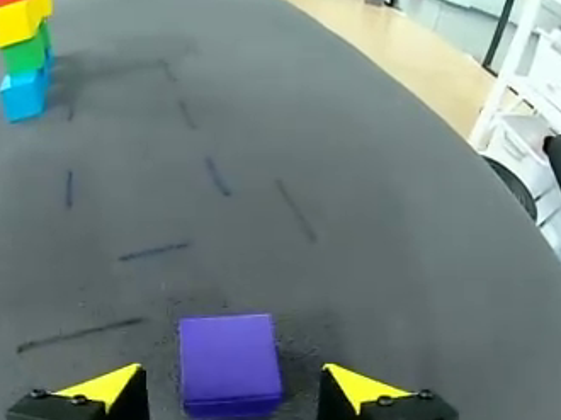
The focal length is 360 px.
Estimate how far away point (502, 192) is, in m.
0.216
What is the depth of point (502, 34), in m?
2.314
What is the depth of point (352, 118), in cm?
25.0
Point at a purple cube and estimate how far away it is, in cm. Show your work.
Position in the image: (228, 351)
Edges: (181, 369), (278, 365)
Apparent size = √((278 − 181)² + (369 − 365)²) = 97 px
Actual size ≈ 3.0 cm
Distance = focal length × actual size ÷ apparent size = 360 × 3.0 ÷ 97 = 11.1 cm
